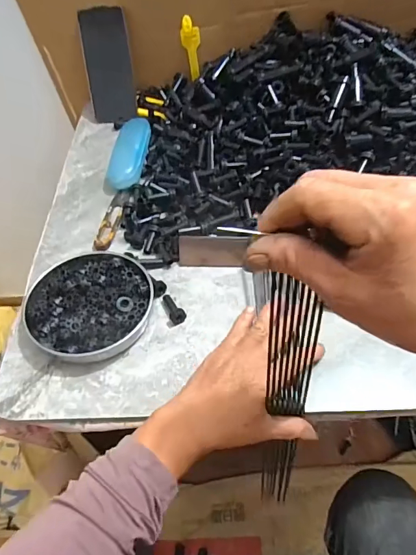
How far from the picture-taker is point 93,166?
64.8 cm

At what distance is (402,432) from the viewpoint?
1118 millimetres

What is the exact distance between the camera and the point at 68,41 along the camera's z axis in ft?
2.431

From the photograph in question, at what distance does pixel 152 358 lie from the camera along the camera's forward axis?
42.4 cm

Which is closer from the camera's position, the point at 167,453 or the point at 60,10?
the point at 167,453

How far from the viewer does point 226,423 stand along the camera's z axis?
0.338 metres

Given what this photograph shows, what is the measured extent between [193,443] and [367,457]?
3.159 feet

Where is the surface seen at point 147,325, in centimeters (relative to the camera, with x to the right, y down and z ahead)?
(-6.8, 5.5, 44.8)

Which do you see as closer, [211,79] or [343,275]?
[343,275]

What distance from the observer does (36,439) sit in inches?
19.39

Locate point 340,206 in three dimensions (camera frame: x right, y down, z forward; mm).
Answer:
(58, -31, 176)

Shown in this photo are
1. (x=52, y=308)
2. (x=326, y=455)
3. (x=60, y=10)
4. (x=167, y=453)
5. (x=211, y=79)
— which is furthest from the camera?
(x=326, y=455)

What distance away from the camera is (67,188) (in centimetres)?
61.3

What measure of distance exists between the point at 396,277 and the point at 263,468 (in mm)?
1009

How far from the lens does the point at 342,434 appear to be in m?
1.112

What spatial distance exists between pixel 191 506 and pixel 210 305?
0.779 metres

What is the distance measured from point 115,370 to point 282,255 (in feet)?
0.915

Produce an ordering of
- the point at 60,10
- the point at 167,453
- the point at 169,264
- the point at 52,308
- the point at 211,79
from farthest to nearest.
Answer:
the point at 60,10 → the point at 211,79 → the point at 169,264 → the point at 52,308 → the point at 167,453

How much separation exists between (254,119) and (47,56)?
0.433 m

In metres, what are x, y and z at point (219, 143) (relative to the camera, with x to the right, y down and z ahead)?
(0.016, -0.198, 0.591)

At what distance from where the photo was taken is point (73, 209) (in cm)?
57.9

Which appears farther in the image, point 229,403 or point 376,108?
point 376,108

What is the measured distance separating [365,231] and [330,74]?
50.1 cm
